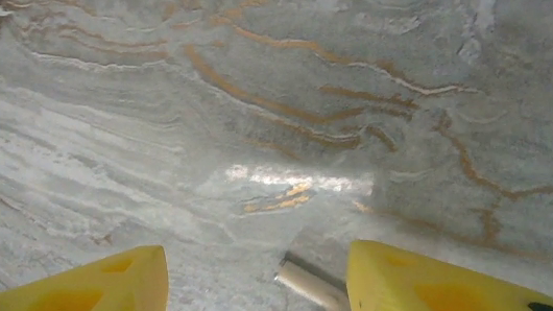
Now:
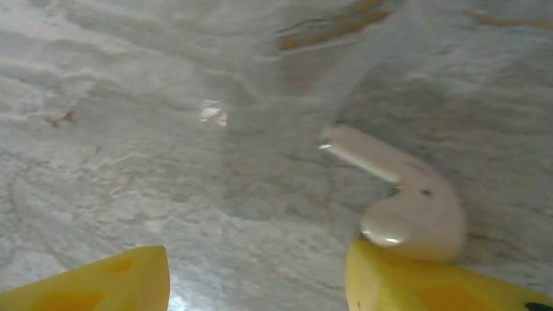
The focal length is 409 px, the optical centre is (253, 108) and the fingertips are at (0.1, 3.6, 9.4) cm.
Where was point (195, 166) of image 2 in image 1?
[195, 279]
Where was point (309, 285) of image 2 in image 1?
out of view
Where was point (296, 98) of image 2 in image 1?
[258, 242]
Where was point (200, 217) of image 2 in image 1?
out of view
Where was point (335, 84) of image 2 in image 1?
[281, 235]
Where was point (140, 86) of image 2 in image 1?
[156, 223]
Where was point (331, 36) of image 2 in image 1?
[275, 207]
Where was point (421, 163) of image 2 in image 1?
[338, 293]
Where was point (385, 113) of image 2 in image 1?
[314, 257]
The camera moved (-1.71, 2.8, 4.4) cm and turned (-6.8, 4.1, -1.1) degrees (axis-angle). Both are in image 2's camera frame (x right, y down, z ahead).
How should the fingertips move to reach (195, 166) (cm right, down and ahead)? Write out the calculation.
Same point in image 1: (195, 279)
Lens distortion: small
Without the rotation = (195, 279) rotated by (6.8, -4.1, 1.1) degrees = (165, 225)
Shift in y = 225 − 166 = 59 px
Pixels from centre = 225 − 108 = 117 px
Depth = (focal length × move down − pixels from centre × move ahead) ÷ shift = (409 × 2.8 − 117 × 4.4) ÷ 59 = (1145.2 − 514.8) ÷ 59 = 630.4 ÷ 59 = 10.7 cm
Right of the camera = (x − centre x) × depth ÷ focal length = (195 − 253) × 10.7 ÷ 409 = -1.5 cm
Down from the camera = (y − centre y) × depth ÷ focal length = (166 − 108) × 10.7 ÷ 409 = 1.5 cm
Offset = (right, down, depth) − fingertips = (-1.5, 1.5, 10.7) − (0.1, 3.6, 9.4) = (-1.6, -2.1, 1.3) cm
Is that point where the fingertips would close? no
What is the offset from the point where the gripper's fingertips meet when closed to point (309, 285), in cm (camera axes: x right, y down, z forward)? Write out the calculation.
Same point in image 1: out of view, so can't triangulate
Estimated depth ≈ 10.4 cm
Right of the camera = (x − centre x) × depth ÷ focal length = (309 − 253) × 10.4 ÷ 409 = 1.4 cm
Down from the camera = (y − centre y) × depth ÷ focal length = (285 − 108) × 10.4 ÷ 409 = 4.5 cm
Offset = (right, down, depth) − fingertips = (1.4, 4.5, 10.4) − (0.1, 3.6, 9.4) = (1.3, 0.9, 1.0) cm
Is that point where the fingertips would close? maybe
